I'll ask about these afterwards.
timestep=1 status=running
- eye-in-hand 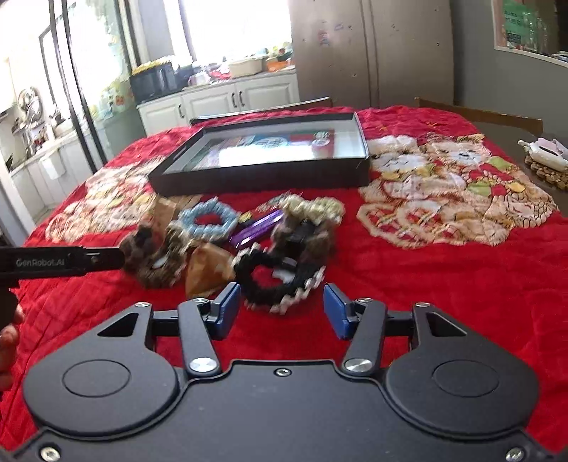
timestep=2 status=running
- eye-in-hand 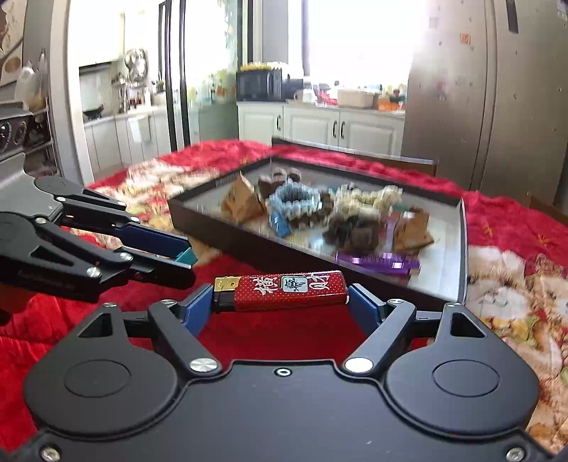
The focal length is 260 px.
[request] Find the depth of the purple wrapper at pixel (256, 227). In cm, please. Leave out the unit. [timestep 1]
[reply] 26.9
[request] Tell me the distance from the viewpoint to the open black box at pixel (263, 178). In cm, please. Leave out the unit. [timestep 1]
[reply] 33.1
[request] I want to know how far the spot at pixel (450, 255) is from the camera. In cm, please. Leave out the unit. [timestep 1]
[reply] 20.3
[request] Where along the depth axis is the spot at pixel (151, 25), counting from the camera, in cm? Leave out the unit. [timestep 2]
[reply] 267.2
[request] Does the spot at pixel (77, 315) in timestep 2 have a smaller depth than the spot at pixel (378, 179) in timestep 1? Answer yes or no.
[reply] Yes
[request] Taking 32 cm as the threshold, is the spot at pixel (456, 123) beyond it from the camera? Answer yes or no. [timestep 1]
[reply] Yes
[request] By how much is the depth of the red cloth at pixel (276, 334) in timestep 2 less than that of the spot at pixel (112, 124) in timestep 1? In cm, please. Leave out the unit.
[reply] 156.4
